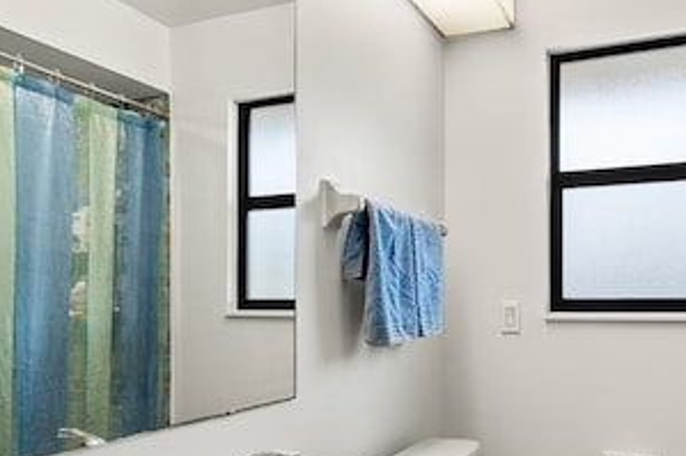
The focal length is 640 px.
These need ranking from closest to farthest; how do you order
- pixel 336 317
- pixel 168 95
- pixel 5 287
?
pixel 5 287 < pixel 168 95 < pixel 336 317

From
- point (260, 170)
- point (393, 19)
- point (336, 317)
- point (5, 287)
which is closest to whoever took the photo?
point (5, 287)

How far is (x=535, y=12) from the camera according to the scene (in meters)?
2.30

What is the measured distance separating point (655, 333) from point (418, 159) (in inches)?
38.8

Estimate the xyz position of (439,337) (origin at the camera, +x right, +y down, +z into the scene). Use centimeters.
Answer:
(36, 41, 232)

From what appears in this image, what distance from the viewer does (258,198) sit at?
1.44 meters

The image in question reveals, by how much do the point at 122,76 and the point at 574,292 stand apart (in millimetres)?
1654

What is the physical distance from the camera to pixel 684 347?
6.29 ft

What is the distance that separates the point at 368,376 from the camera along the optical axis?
1.85 meters

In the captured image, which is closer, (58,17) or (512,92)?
(58,17)

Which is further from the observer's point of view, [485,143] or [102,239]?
[485,143]

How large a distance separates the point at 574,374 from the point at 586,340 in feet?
0.41

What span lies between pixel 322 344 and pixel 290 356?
0.51 feet

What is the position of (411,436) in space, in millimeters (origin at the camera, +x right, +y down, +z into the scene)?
(236, 704, 2080)

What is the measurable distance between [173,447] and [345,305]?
0.69 metres

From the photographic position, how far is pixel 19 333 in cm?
95

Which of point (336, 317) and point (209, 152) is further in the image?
point (336, 317)

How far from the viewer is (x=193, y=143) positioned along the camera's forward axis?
50.1 inches

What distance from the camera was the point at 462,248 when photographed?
2.34 m

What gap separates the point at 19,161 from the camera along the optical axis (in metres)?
0.97

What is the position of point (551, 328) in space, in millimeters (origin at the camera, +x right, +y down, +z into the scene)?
(737, 356, 2148)

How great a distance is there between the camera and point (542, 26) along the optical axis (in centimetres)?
228

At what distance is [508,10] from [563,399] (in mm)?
1365
